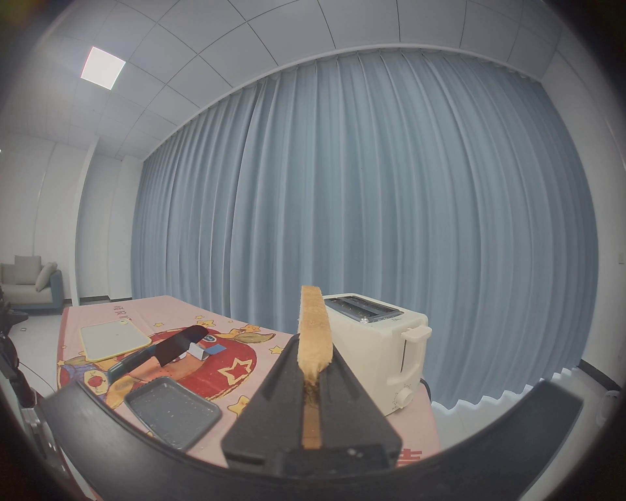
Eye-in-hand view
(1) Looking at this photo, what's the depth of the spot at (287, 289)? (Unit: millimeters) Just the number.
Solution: 1042
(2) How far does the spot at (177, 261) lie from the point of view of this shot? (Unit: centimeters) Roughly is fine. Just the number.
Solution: 153
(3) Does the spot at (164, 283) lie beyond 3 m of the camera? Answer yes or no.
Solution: no
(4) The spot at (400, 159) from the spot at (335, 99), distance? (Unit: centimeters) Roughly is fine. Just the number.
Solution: 72
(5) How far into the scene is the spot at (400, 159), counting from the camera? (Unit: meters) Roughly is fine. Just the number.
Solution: 0.85
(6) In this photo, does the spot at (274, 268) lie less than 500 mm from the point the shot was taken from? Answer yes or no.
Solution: no
